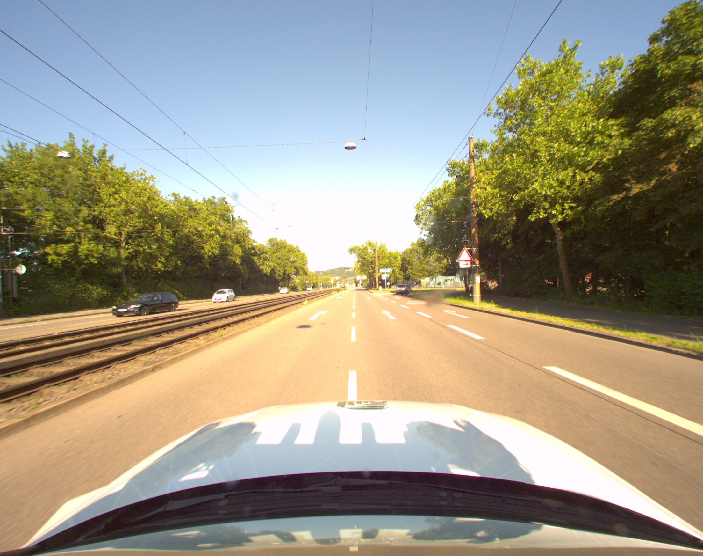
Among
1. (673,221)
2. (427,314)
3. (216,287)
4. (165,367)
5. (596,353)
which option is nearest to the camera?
(165,367)

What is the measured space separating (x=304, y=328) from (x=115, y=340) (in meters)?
5.52

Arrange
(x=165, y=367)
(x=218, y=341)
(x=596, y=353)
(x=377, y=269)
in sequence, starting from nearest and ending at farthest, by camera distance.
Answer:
(x=165, y=367), (x=596, y=353), (x=218, y=341), (x=377, y=269)

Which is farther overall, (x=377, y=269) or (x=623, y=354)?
(x=377, y=269)

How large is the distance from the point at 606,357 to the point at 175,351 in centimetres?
914

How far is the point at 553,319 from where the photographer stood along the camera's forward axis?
11.0 meters

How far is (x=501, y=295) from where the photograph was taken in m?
30.3

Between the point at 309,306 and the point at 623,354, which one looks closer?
the point at 623,354

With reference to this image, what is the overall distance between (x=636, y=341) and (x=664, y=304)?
24.1ft

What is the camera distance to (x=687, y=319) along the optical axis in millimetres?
10312

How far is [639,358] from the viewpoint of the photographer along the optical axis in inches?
235

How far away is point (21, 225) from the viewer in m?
27.6

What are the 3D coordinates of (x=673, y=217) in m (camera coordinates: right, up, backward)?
(11.03, 2.04, -10.35)

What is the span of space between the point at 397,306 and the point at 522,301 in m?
9.40

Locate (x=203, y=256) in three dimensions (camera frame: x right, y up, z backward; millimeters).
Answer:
(-22560, 3255, -47898)

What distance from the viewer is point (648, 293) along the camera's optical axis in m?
12.8

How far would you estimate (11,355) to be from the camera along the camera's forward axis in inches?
281

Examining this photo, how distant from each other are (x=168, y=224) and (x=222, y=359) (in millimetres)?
37764

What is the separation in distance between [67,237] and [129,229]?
21.5 feet

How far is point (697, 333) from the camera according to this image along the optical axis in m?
7.77

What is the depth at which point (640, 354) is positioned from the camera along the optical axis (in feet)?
20.5

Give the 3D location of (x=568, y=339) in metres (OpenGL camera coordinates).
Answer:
(5.83, -1.62, -8.12)

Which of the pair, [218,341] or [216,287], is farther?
[216,287]
